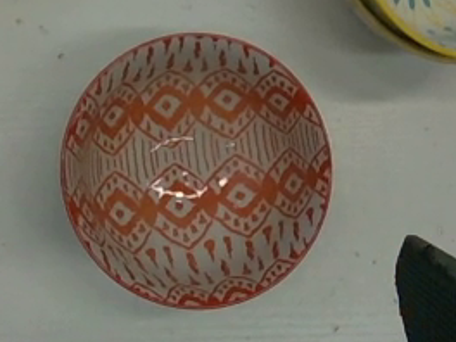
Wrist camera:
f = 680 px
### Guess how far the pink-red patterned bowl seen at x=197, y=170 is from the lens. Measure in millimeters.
approximately 331 mm

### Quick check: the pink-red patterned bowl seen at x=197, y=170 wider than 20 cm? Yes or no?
no

